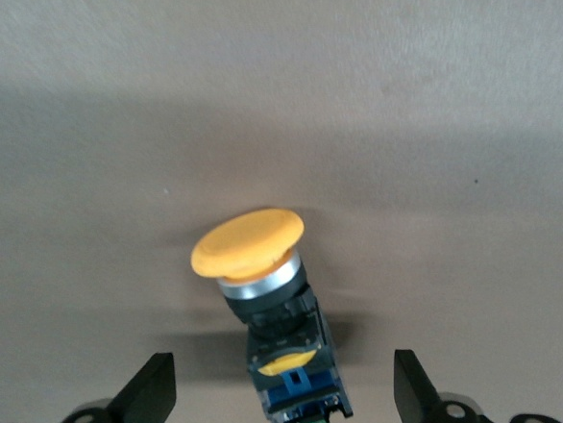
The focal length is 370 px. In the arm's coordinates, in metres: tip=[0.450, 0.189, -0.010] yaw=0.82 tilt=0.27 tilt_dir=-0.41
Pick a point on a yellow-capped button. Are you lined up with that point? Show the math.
Yellow-capped button: at (273, 315)
Going straight down, the gripper lands at: (287, 359)
Gap right in the image ≈ -0.004 m
Gap up in the image ≈ 0.041 m
Image right, in the arm's axes = (cos(yaw), sin(yaw)) = (cos(0.82), sin(0.82)) = (0.682, 0.731)
Image up, in the arm's axes = (-sin(yaw), cos(yaw)) = (-0.731, 0.682)
Move = gap right × image right + gap up × image up = -0.004 × (0.682, 0.731) + 0.041 × (-0.731, 0.682) = (-0.033, 0.025) m
Goal = tip + move = (0.450, 0.189) + (-0.033, 0.025) = (0.417, 0.214) m
Distance to move = √((-0.033)² + 0.025²) = 0.041 m
Lined up (within 0.02 m)? 0.041 ≥ 0.02, so no
